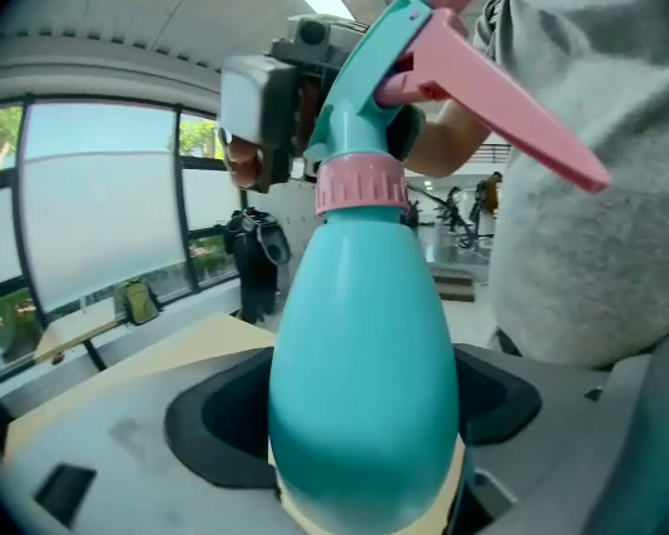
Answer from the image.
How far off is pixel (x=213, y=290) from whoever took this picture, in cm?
It's 216.5 cm away.
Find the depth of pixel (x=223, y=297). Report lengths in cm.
Close to 213.0 cm.
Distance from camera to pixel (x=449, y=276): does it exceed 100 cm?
Yes.
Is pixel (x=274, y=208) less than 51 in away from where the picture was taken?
No.
